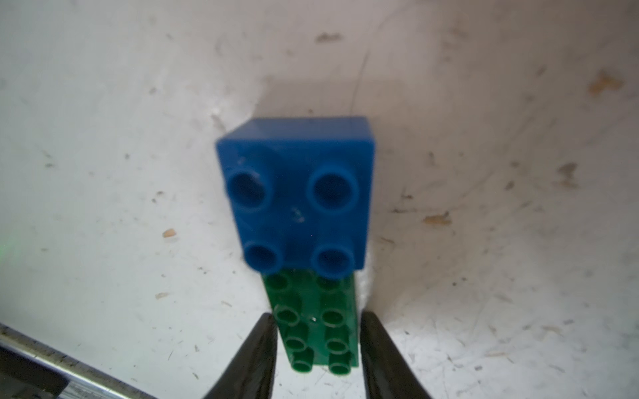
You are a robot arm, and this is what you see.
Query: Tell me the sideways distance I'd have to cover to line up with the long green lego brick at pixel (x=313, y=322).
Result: left by 2 mm
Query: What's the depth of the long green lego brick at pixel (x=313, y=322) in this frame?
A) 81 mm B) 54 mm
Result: A
